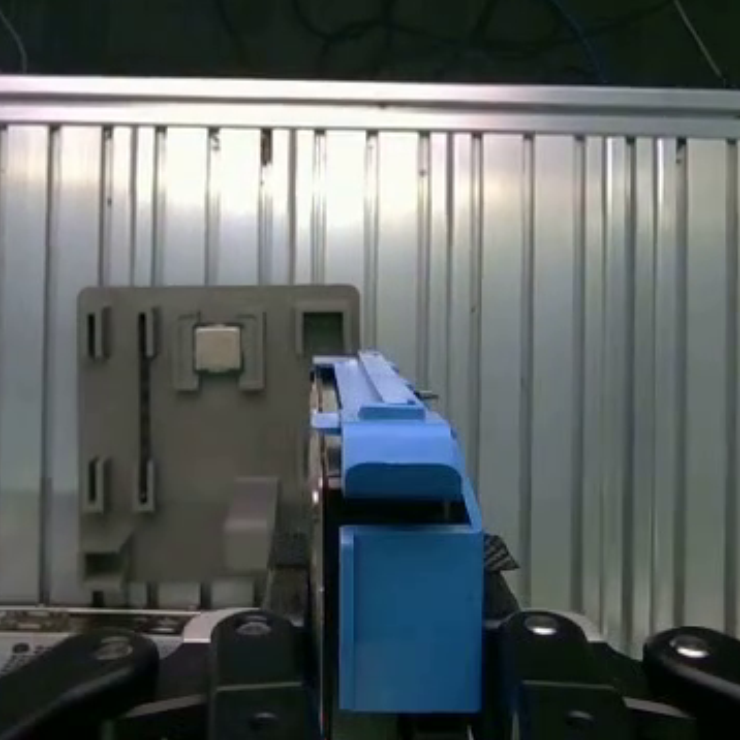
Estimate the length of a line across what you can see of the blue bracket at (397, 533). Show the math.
True size ≈ 2.0 cm
Endpoints: (340, 539), (480, 526)
Size in the image = √((480 - 340)² + (539 - 526)²) = 141 px
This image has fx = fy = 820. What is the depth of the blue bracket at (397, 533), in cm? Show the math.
Distance = focal length × true size / size in the image = 820 × 2.0 / 141 = 11.6 cm
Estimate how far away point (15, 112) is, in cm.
61.3
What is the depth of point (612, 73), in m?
1.48
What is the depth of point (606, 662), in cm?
10.5
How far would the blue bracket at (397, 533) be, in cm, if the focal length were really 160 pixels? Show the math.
Distance = focal length × true size / size in the image = 160 × 2.0 / 141 = 2.3 cm
